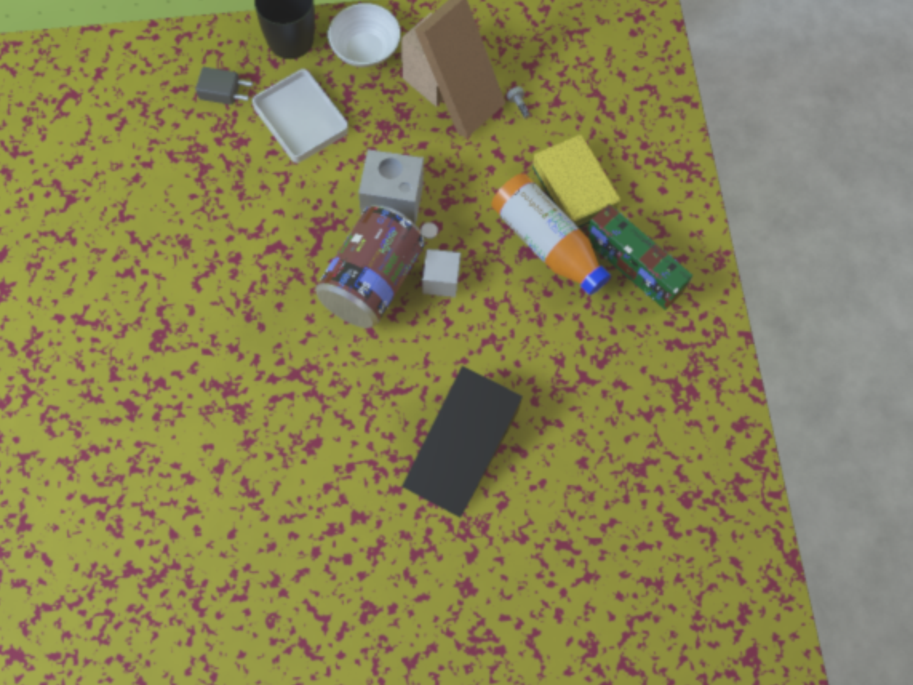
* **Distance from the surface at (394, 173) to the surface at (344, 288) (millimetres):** 157
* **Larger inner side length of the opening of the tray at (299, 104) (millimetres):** 91
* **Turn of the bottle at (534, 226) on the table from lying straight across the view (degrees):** 50
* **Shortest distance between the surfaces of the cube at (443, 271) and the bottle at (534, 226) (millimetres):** 67
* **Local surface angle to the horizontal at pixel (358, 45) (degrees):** 1
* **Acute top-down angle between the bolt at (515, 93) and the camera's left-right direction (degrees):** 67
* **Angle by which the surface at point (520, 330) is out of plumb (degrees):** 90
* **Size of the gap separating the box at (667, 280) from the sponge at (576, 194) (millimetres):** 6
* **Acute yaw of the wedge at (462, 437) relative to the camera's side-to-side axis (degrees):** 62
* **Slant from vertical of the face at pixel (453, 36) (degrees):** 30
